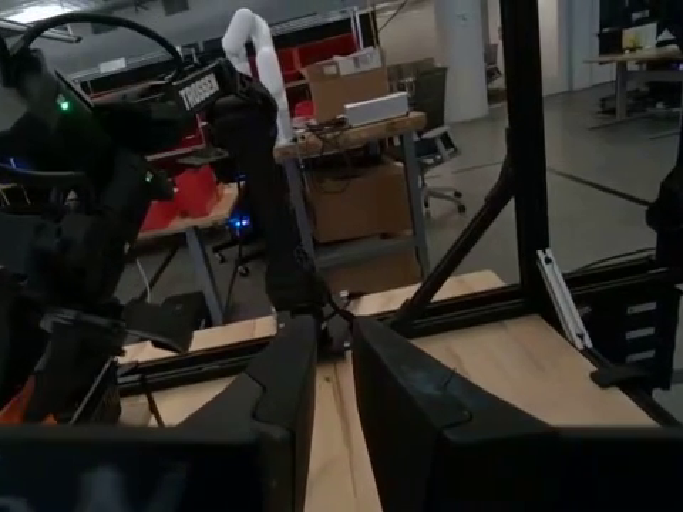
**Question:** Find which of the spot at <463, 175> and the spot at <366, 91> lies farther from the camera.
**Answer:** The spot at <463, 175>

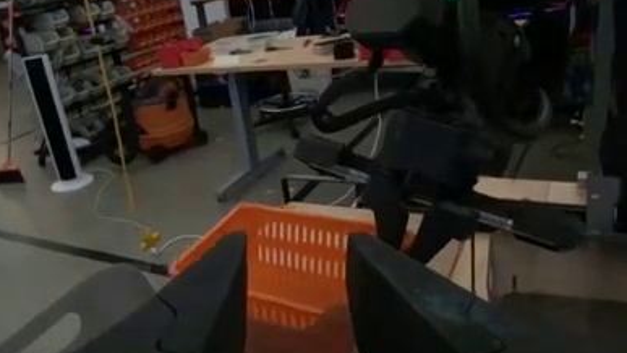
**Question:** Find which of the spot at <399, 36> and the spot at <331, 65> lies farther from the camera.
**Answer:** The spot at <331, 65>

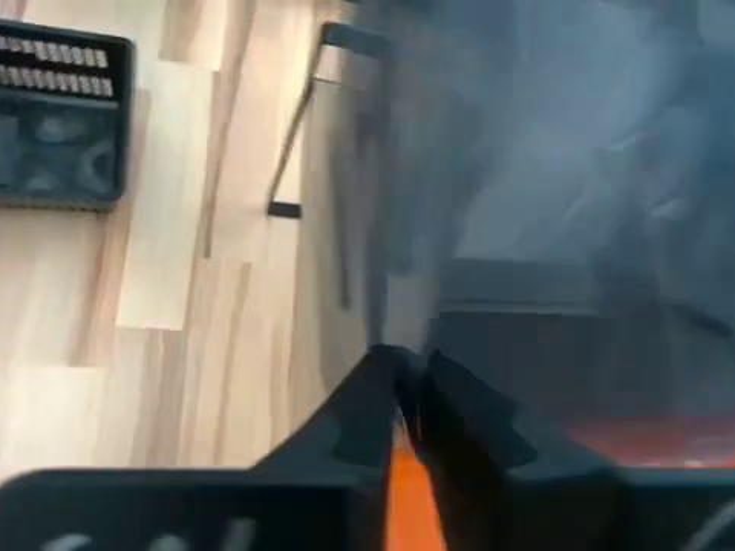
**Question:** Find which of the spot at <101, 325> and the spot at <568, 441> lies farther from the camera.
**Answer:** The spot at <101, 325>

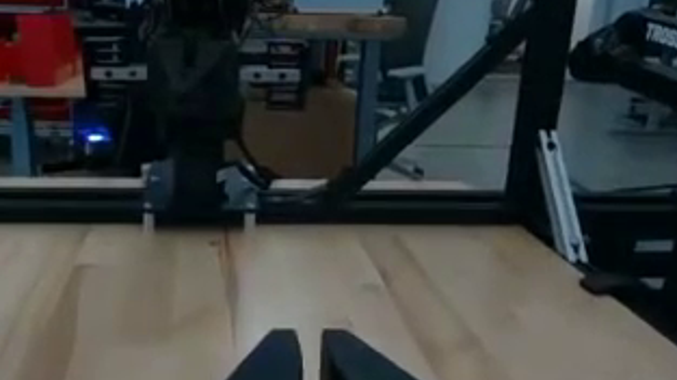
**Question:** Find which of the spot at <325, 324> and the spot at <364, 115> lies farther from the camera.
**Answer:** The spot at <364, 115>

